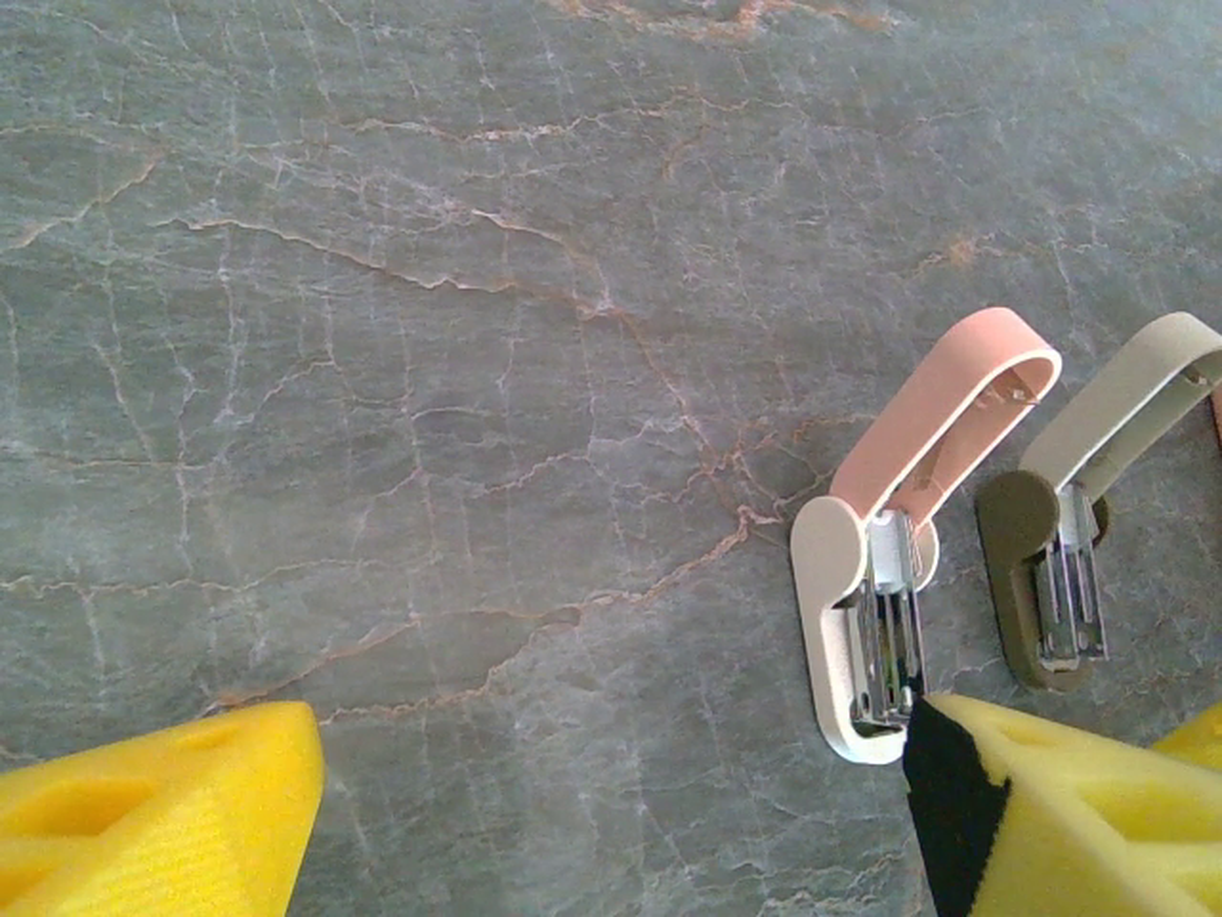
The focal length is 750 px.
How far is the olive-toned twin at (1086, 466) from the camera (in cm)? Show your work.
Physical span ≈ 10.1 cm
Edge pixels: (1005, 656), (1147, 324)
Span in pixels = √((1147 − 1005)² + (656 − 324)²) = 361 px
Distance from the camera = focal length × physical span / span in pixels = 750 × 10.1 / 361 = 21.0 cm
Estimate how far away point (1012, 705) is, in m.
0.220
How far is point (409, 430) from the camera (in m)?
0.164
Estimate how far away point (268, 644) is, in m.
0.140
